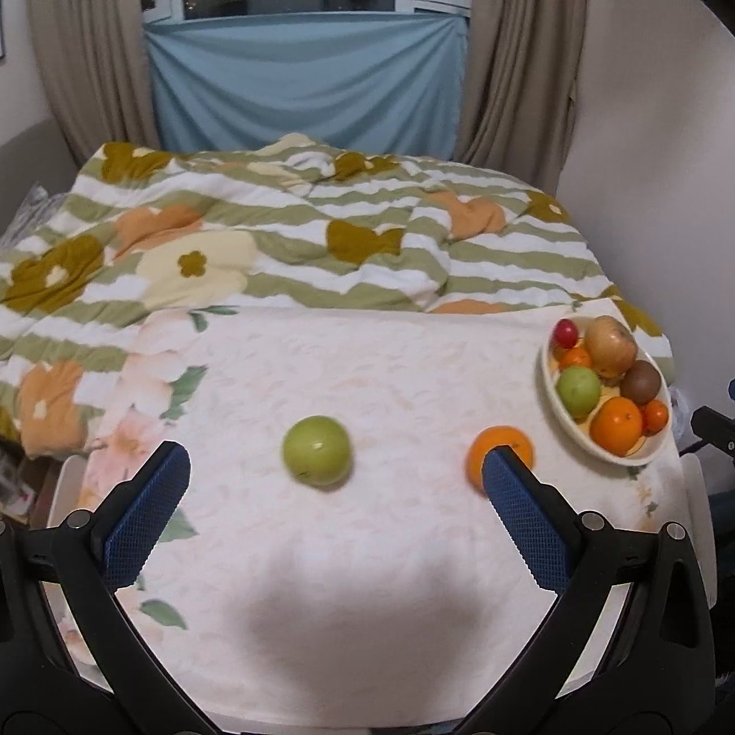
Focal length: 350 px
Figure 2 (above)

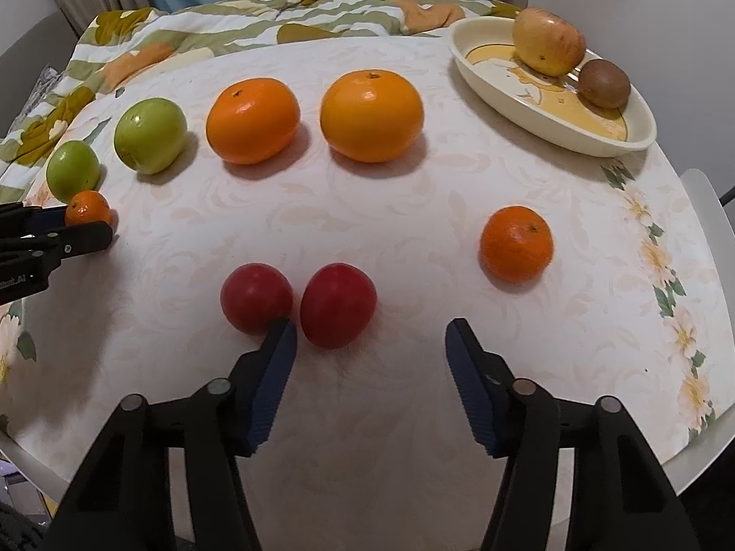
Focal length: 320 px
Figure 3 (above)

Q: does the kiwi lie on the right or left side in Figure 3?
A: right
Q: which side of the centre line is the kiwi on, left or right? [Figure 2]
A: right
